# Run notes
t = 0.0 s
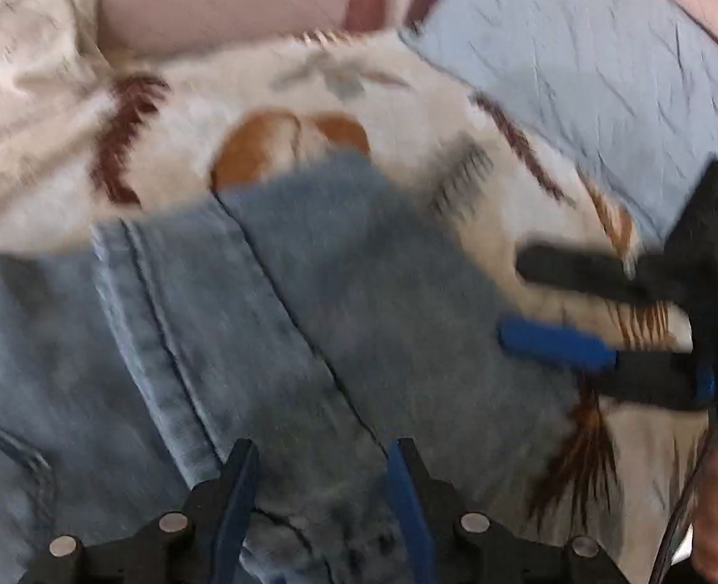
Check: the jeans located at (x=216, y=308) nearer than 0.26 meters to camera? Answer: yes
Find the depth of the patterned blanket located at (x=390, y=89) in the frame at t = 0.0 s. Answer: about 0.298 meters
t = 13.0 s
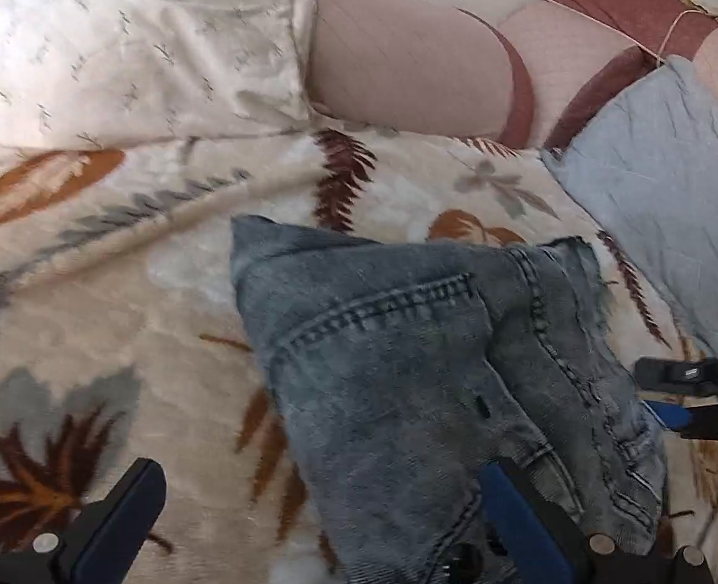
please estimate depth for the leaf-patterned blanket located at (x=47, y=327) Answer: about 0.150 meters
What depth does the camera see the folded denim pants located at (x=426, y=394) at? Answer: about 0.133 meters
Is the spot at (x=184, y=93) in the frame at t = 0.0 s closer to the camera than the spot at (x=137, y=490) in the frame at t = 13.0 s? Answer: no
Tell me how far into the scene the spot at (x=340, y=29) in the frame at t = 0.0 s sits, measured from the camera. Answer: about 0.387 meters
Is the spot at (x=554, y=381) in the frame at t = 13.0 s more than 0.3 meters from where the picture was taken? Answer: no
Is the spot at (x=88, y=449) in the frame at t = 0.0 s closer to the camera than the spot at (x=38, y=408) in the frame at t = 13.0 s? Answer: yes
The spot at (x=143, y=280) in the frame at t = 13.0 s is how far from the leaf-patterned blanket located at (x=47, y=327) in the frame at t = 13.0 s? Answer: about 0.061 meters
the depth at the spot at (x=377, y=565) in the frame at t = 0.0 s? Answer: about 0.086 meters
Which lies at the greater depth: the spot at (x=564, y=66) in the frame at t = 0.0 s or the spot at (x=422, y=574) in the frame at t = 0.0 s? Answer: the spot at (x=564, y=66) in the frame at t = 0.0 s
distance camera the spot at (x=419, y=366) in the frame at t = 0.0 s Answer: about 0.131 meters
